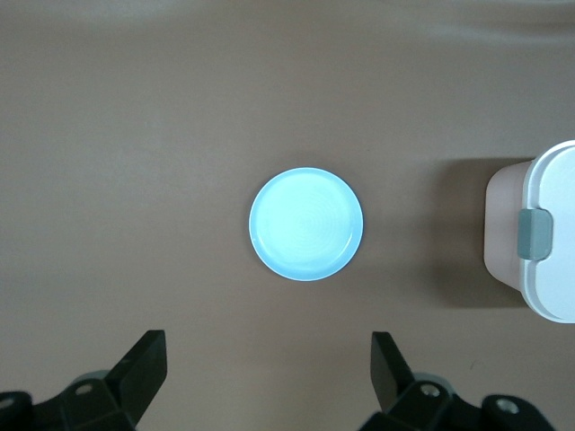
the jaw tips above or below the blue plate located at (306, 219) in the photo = below
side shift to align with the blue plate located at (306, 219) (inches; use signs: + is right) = +1.5
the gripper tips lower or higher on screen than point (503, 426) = higher
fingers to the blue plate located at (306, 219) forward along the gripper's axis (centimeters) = 42.0
